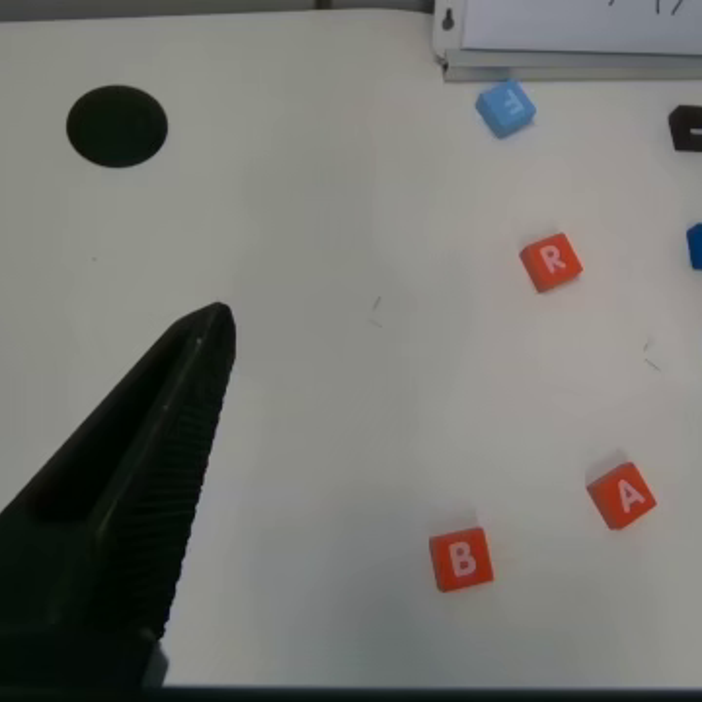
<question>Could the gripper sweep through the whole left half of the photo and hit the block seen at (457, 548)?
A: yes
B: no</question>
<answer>B: no</answer>
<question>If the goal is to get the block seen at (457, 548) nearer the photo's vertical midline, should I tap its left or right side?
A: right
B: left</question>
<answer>A: right</answer>
